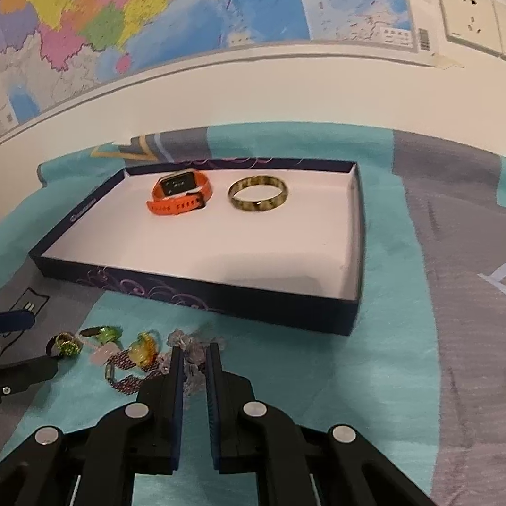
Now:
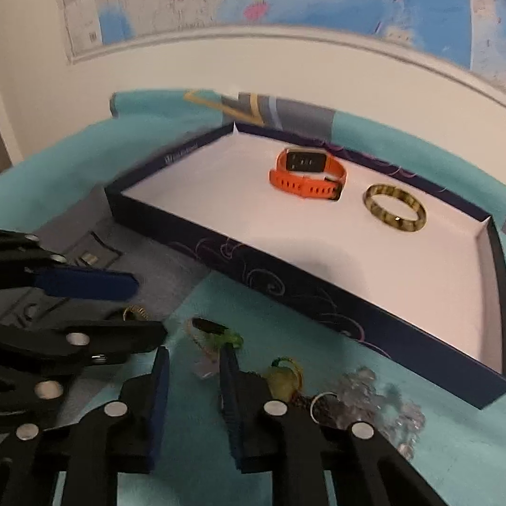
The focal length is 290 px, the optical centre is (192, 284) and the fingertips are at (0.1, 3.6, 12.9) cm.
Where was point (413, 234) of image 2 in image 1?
[275, 210]
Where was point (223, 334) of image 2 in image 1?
[101, 333]
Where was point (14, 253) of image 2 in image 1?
out of view
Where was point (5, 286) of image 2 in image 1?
out of view
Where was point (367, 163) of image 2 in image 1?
[230, 165]
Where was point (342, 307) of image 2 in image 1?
[187, 289]
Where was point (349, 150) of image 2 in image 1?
[212, 160]
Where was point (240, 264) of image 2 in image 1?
[114, 280]
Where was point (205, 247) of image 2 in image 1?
[92, 276]
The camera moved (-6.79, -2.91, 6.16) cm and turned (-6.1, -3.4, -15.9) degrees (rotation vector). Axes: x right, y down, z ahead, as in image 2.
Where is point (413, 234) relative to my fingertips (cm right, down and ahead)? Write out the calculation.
In image 1: (275, 210)
Lens distortion: too large to triangulate
Depth by eye: about 18.2 cm
Right of the camera: about 17.9 cm
Down from the camera: about -4.0 cm
Offset = (right, down, depth) - fingertips = (17.9, -4.0, 18.2) - (0.1, 3.6, 12.9) = (17.8, -7.6, 5.3) cm
Between the fingers? no
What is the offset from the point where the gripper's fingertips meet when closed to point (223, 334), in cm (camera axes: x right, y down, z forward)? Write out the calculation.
In image 1: (101, 333)
Lens distortion: small
Corrected for the turn = (101, 333) rotated by (6.1, 3.4, 15.9) degrees = (115, 278)
Disparity in x = 115 - 223 = -108 px
Pixels from centre = 115 - 192 = -77 px
Depth = (focal length * move right - pixels from centre * move ahead) / disparity = (290 * (-6.79) - (-77) * 6.16) / (-108) = (-1969.1 - (-474.32)) / (-108) = -1494.78 / (-108) = 13.8 cm
Right of the camera = (x - centre x) * depth / focal length = (223 - 192) * 13.8 / 290 = 1.5 cm
Down from the camera = (y - centre y) * depth / focal length = (334 - 284) * 13.8 / 290 = 2.4 cm
Offset = (right, down, depth) - fingertips = (1.5, 2.4, 13.8) - (0.1, 3.6, 12.9) = (1.4, -1.2, 0.9) cm
Between the fingers? maybe
